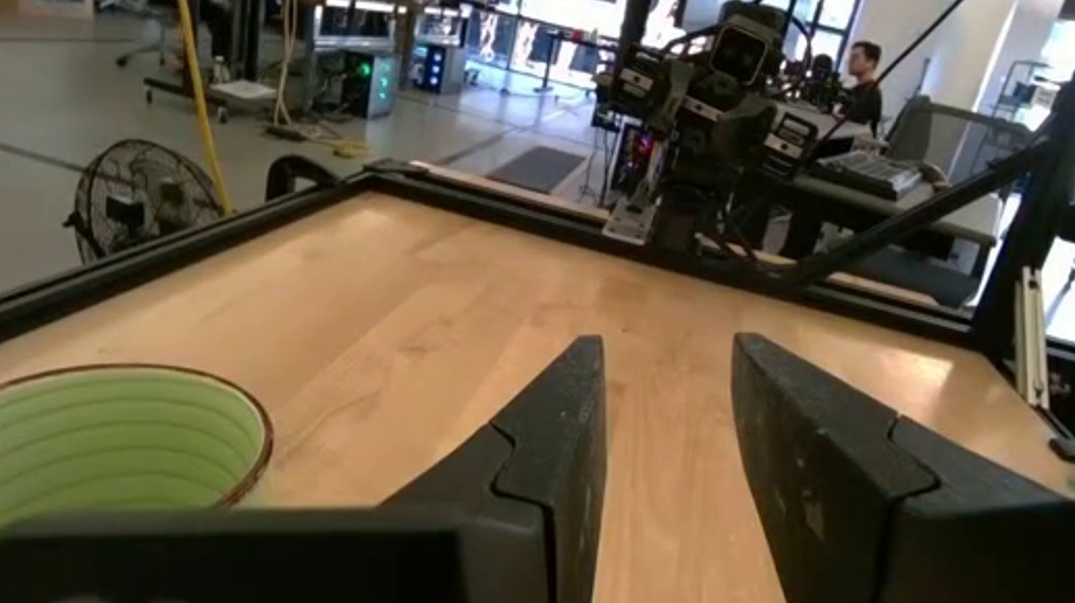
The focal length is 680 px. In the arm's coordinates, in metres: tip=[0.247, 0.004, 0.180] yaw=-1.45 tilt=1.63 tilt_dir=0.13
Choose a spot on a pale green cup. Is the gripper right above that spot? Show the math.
Pale green cup: at (94, 437)
Going straight down, the gripper lands: below the picture
Error right in the picture ≈ -0.152 m
Error up in the picture ≈ 0.087 m
Picture right, in the arm's axes = (cos(yaw), sin(yaw)) = (cos(-1.45), sin(-1.45)) = (0.121, -0.993)
Picture up, in the arm's axes = (-sin(yaw), cos(yaw)) = (0.993, 0.121)
Move = error right · picture right + error up · picture up = -0.152 · (0.121, -0.993) + 0.087 · (0.993, 0.121) = (0.068, 0.161) m
Target = tip + move = (0.247, 0.004) + (0.068, 0.161) = (0.315, 0.165) m
Distance to move = √(0.068² + 0.161²) = 0.175 m
Lined up (within 0.02 m)? 0.175 ≥ 0.02, so no
